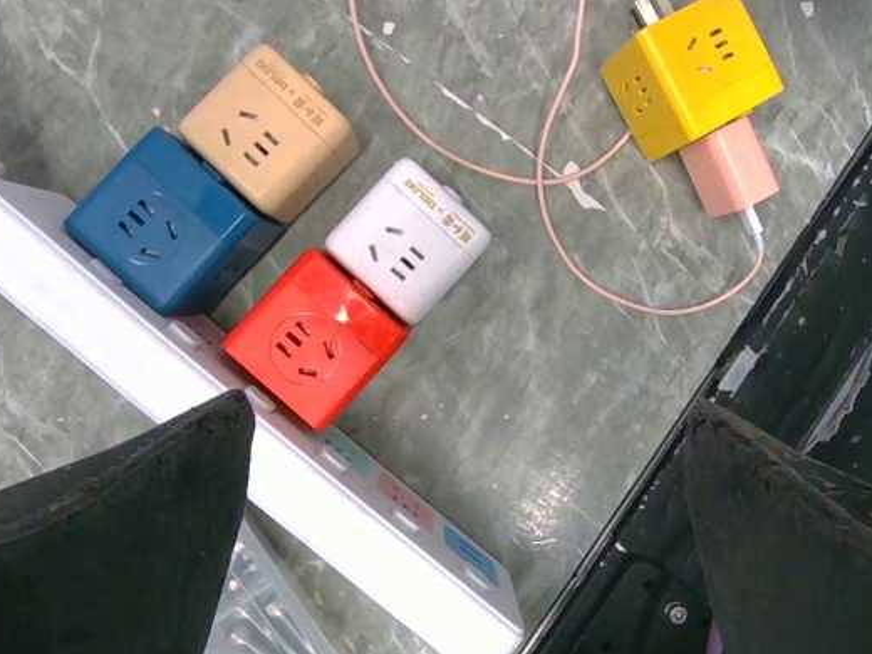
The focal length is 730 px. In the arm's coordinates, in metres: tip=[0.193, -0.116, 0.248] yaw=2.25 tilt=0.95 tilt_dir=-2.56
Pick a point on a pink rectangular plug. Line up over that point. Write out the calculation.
Pink rectangular plug: at (723, 160)
Where the gripper would land: (429, 380)
Offset right in the picture ≈ 0.144 m
Offset up in the picture ≈ 0.113 m
Picture right, in the arm's axes = (cos(yaw), sin(yaw)) = (cos(2.25), sin(2.25)) = (-0.628, 0.778)
Picture up, in the arm's axes = (-sin(yaw), cos(yaw)) = (-0.778, -0.628)
Move = offset right · picture right + offset up · picture up = 0.144 · (-0.628, 0.778) + 0.113 · (-0.778, -0.628) = (-0.178, 0.041) m
Goal = tip + move = (0.193, -0.116) + (-0.178, 0.041) = (0.015, -0.075) m
Distance to move = √((-0.178)² + 0.041²) = 0.183 m
Lined up before moving (within 0.02 m)? 0.183 ≥ 0.02, so no
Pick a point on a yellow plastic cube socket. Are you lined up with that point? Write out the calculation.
Yellow plastic cube socket: at (690, 76)
Where the gripper would land: (429, 380)
Offset right in the picture ≈ 0.119 m
Offset up in the picture ≈ 0.148 m
Picture right, in the arm's axes = (cos(yaw), sin(yaw)) = (cos(2.25), sin(2.25)) = (-0.628, 0.778)
Picture up, in the arm's axes = (-sin(yaw), cos(yaw)) = (-0.778, -0.628)
Move = offset right · picture right + offset up · picture up = 0.119 · (-0.628, 0.778) + 0.148 · (-0.778, -0.628) = (-0.190, 0.000) m
Goal = tip + move = (0.193, -0.116) + (-0.190, 0.000) = (0.003, -0.116) m
Distance to move = √((-0.190)² + 0.000²) = 0.190 m
Lined up (within 0.02 m)? 0.190 ≥ 0.02, so no
